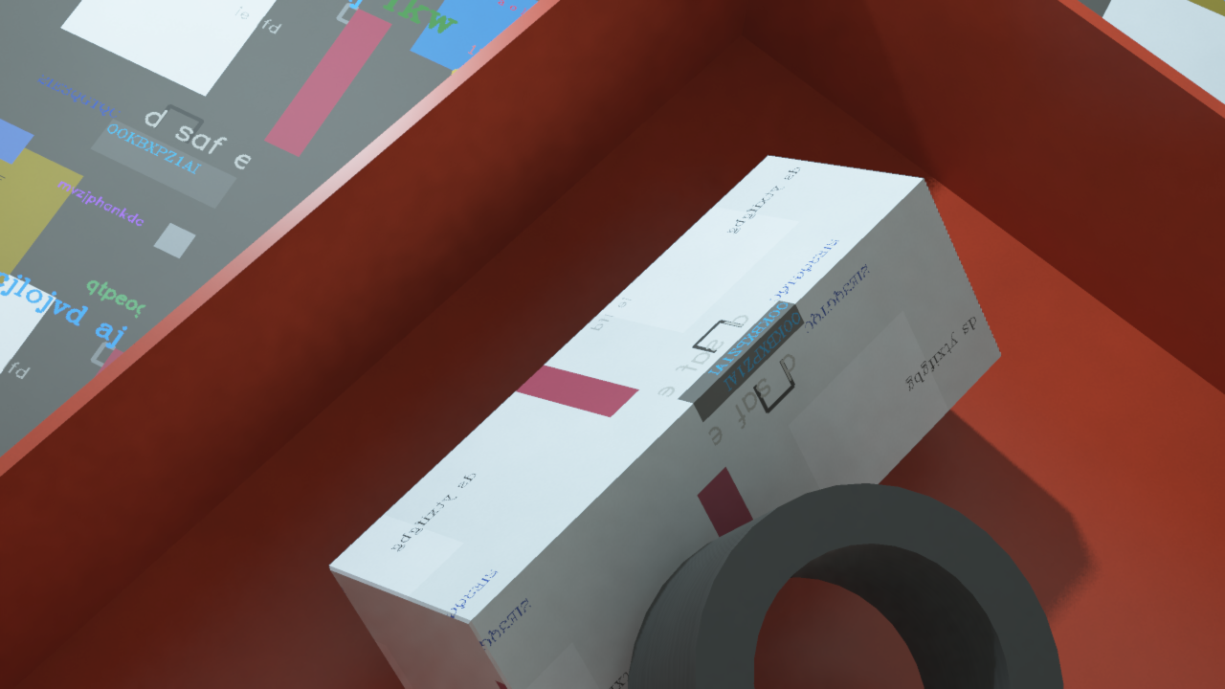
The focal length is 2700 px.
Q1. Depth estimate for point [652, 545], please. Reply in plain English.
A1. Close to 75.1 cm.

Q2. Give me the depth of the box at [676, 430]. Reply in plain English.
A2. It's about 75.0 cm away.

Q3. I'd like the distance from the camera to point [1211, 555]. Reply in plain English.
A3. The depth is 84.9 cm.

